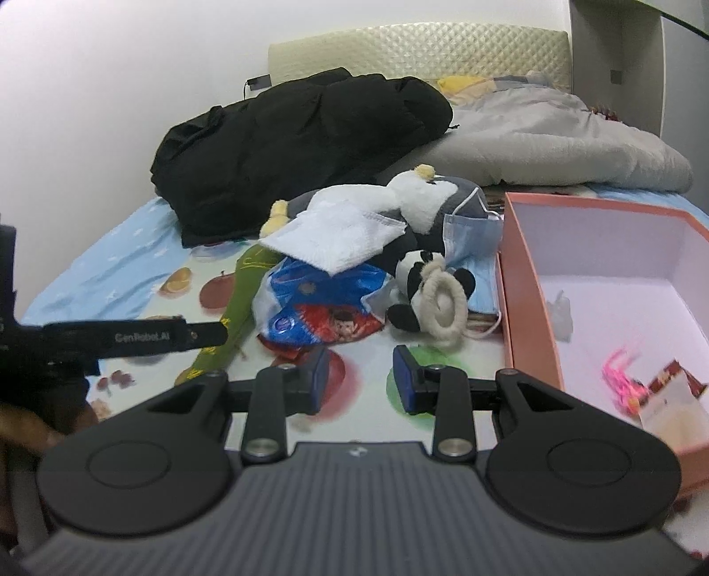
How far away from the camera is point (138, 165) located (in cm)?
129.9

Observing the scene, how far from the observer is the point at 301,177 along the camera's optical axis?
0.561 meters

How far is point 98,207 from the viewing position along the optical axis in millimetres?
1090

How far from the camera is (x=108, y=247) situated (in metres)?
0.688

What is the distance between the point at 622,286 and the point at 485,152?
0.356 m

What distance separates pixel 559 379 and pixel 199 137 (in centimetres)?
72.2

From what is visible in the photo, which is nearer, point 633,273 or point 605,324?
point 605,324

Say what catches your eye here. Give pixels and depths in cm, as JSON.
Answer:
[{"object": "blue face mask", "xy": [474, 239], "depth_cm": 42.2}, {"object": "small panda plush", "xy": [426, 284], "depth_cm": 33.2}, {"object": "grey pillow", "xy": [554, 138], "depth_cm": 57.3}]

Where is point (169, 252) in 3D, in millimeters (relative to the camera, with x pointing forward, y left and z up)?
(601, 397, 43)

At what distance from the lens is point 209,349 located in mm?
321

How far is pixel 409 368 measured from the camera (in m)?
0.105

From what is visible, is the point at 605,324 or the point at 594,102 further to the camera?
the point at 594,102

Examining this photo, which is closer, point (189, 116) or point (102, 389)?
point (102, 389)

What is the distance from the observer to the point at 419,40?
1.490 meters

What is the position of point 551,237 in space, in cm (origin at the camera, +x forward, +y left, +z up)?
(37.5, -24.8, 4.6)

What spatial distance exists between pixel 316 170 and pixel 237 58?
1.827m

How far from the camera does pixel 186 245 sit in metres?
0.612

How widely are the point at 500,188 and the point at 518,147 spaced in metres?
0.106
